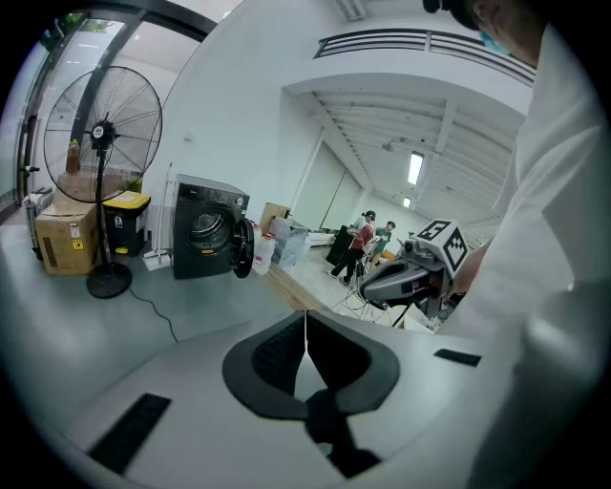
For my depth test, please say which of the point at column 362, row 131 and the machine at column 205, row 240 is the farther object.
1) the machine at column 205, row 240 2) the point at column 362, row 131
2)
Find the depth of the point at column 266, row 268.
1) 6.1 feet 2) 10.6 feet 3) 32.8 feet 4) 18.7 feet
1)
Which is the more faraway one, the point at column 325, row 232 or the point at column 248, row 293?
1) the point at column 325, row 232 2) the point at column 248, row 293
1)
What distance is the point at column 346, row 196 from the camera at?
1) 15.3 feet 2) 22.8 feet
1)
I'd like the distance from the camera to the point at column 417, row 157.
1) 5.2 feet 2) 7.9 feet
1)
